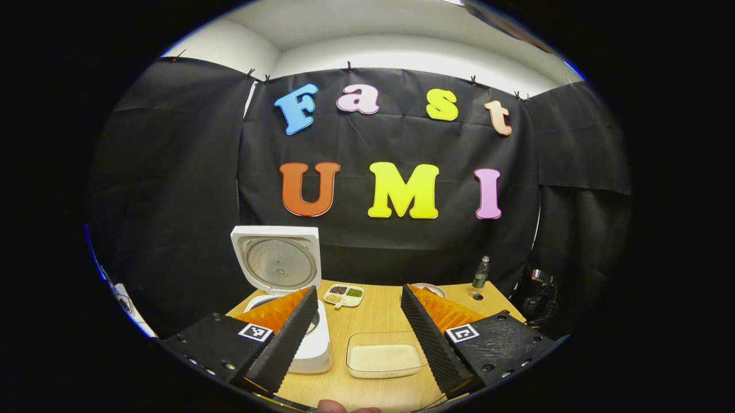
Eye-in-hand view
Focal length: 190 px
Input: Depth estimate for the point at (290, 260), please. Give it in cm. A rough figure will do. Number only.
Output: 44
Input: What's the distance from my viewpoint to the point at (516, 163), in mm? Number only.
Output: 719
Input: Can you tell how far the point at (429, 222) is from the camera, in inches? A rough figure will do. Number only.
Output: 34
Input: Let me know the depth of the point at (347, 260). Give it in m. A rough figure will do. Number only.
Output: 0.89
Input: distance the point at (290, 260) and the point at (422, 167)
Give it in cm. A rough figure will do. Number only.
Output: 73
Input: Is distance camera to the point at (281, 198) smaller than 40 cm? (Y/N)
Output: N.
